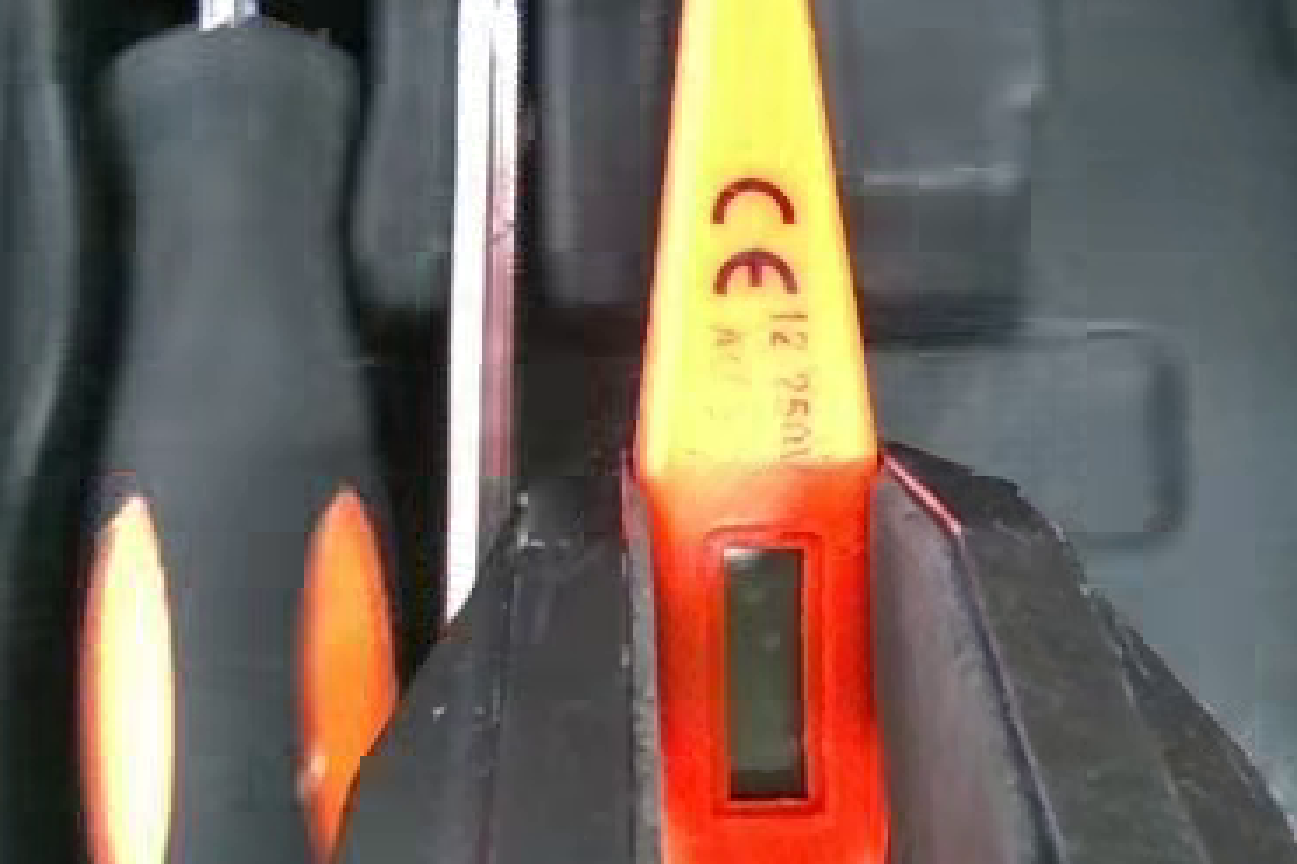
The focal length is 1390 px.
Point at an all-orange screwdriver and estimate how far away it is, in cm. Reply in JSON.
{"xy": [746, 383], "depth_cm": 9.1}
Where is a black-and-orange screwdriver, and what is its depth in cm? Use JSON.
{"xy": [225, 732], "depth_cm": 10.2}
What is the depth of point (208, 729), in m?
0.102
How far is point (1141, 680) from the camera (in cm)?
7.0
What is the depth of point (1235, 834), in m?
0.063
